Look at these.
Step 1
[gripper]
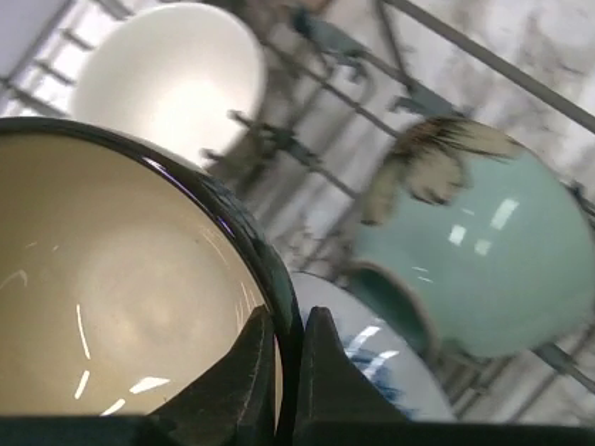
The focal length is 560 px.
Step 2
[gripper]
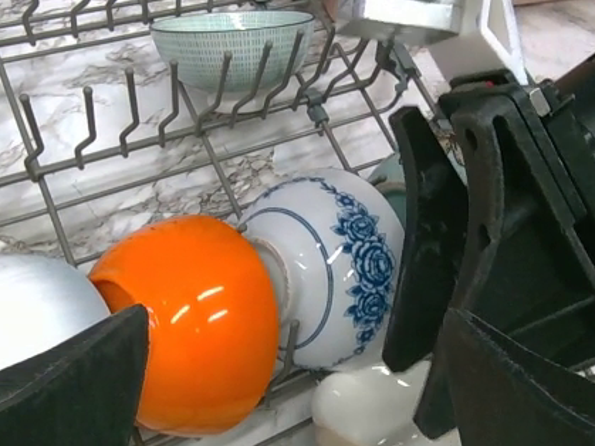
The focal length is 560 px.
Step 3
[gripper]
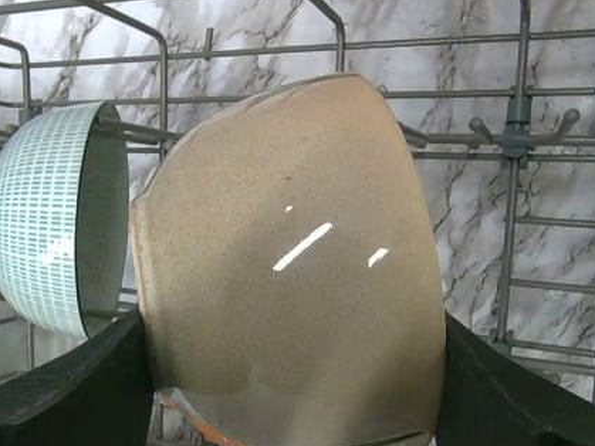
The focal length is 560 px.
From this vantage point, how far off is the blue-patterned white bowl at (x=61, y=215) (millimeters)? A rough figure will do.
215 mm

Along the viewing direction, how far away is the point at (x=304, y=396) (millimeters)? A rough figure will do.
125 mm

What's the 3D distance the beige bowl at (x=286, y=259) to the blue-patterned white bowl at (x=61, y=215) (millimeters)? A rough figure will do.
128 mm

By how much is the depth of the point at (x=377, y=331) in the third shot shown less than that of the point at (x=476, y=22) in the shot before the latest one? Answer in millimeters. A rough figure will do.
76 mm

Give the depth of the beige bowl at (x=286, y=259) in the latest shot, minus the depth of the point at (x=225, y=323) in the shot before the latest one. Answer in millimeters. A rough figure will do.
-135 mm

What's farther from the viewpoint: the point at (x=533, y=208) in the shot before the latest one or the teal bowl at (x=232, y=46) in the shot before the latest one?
the teal bowl at (x=232, y=46) in the shot before the latest one

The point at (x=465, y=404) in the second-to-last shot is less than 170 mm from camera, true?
yes

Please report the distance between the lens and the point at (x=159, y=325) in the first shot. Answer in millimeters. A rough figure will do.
165 mm

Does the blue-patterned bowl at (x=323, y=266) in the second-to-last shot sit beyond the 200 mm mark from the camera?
yes

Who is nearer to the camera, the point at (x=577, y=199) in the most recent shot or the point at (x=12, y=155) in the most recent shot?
the point at (x=12, y=155) in the most recent shot

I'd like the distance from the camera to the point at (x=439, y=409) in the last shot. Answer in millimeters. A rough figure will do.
126 mm

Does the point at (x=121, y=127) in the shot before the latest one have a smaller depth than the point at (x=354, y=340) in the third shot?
no

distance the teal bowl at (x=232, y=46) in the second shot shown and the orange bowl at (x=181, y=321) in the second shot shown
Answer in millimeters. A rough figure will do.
184 mm

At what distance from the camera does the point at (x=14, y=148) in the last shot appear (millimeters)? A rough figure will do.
232 mm

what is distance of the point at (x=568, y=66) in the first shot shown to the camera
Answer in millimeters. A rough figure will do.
344 mm

